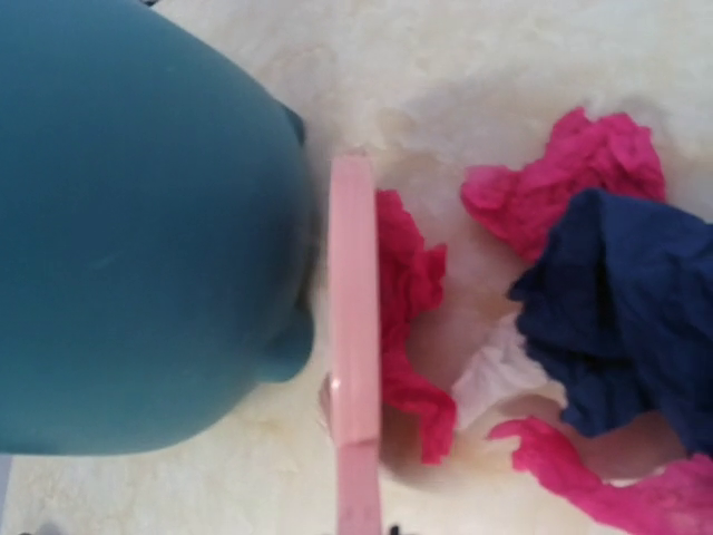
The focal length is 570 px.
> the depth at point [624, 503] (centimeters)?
It's about 12.0 centimeters away.
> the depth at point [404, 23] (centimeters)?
It's about 26.2 centimeters away.
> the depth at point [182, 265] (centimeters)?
It's about 18.7 centimeters away.
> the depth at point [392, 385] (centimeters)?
It's about 18.7 centimeters away.
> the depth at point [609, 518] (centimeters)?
It's about 12.1 centimeters away.
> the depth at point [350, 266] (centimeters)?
It's about 11.3 centimeters away.
